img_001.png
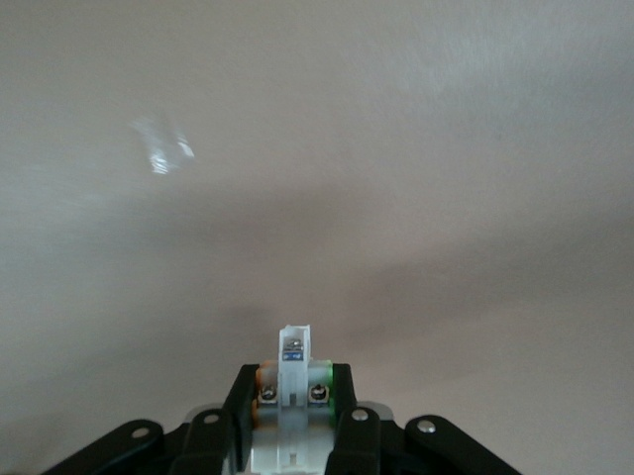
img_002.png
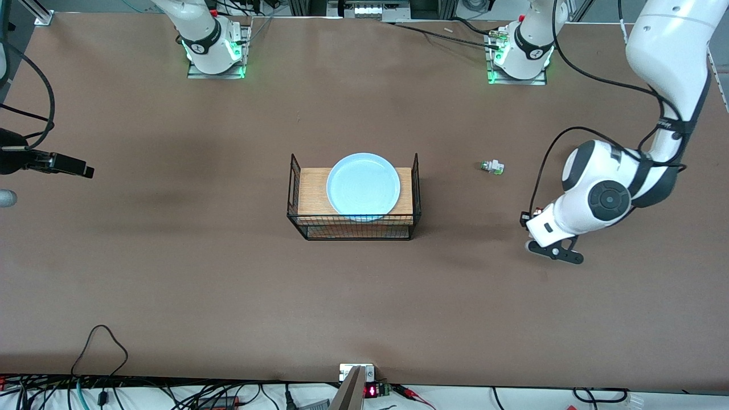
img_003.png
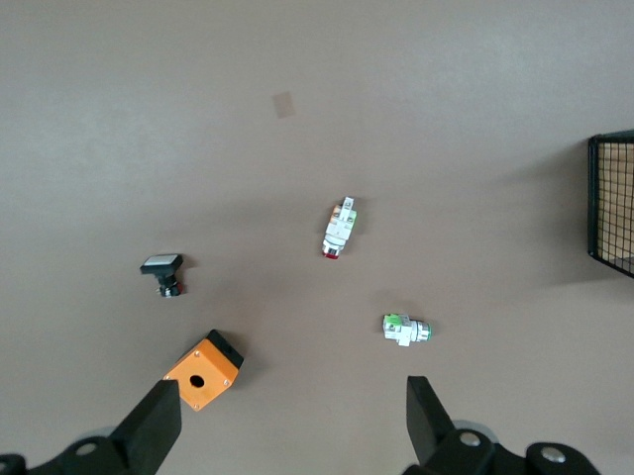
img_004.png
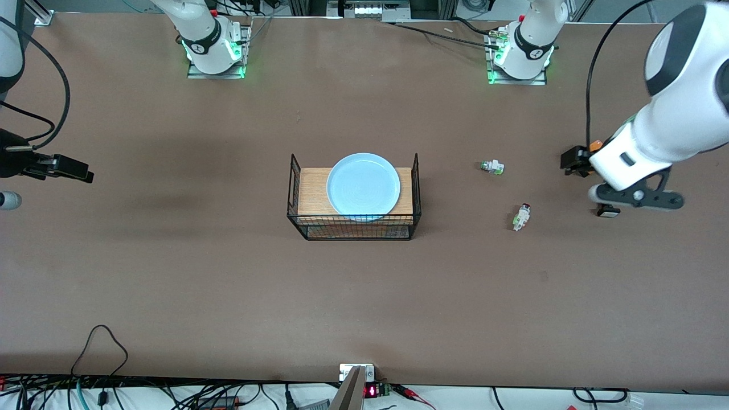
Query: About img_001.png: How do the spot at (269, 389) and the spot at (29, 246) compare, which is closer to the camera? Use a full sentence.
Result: Comparing how far the spot at (269, 389) and the spot at (29, 246) are from the camera, the nearer is the spot at (269, 389).
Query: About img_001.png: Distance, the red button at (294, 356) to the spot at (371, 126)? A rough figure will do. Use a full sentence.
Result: A string stretched from the red button at (294, 356) to the spot at (371, 126) would measure 126 millimeters.
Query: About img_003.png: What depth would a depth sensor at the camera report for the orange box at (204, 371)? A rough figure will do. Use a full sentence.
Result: The estimated depth of the orange box at (204, 371) from the camera is 534 millimeters.
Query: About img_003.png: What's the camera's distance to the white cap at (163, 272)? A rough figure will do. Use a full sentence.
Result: Measured from the camera, the white cap at (163, 272) is 534 millimeters away.
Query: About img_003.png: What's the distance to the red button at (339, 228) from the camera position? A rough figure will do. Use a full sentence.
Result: From where the picture was taken, the red button at (339, 228) is about 492 millimeters away.
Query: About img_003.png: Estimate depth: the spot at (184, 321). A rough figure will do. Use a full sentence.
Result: The camera depth at the spot at (184, 321) is 590 millimeters.
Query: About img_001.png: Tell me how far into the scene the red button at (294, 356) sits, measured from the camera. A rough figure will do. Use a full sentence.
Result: Looking through the camera, the red button at (294, 356) is about 144 millimeters away.
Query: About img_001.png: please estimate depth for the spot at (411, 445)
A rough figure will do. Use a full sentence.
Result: Along the camera's viewing axis, the spot at (411, 445) is 106 millimeters out.
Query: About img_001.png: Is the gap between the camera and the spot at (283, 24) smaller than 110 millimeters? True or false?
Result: False
